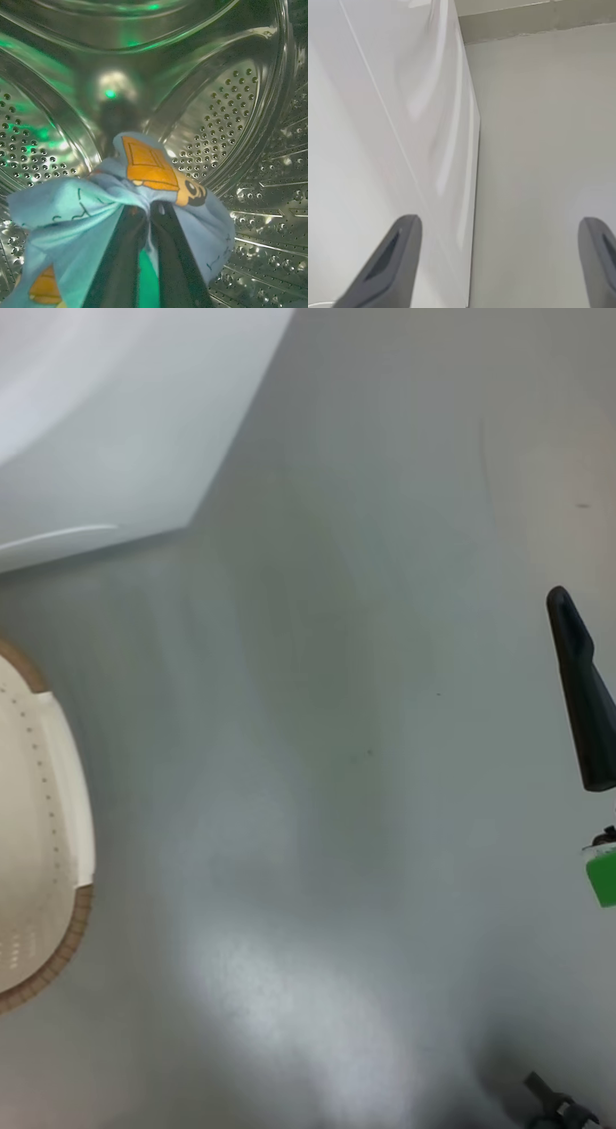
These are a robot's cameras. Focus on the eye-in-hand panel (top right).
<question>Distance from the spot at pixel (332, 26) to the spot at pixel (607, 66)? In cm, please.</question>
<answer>68.6 centimetres</answer>
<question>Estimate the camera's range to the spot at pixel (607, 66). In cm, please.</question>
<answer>78.6 centimetres</answer>
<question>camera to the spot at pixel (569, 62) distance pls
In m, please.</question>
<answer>0.830 metres</answer>
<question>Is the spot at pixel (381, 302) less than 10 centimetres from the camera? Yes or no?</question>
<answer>Yes</answer>
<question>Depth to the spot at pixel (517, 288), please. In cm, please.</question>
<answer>47.0 centimetres</answer>
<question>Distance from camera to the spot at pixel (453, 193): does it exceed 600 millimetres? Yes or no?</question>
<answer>No</answer>
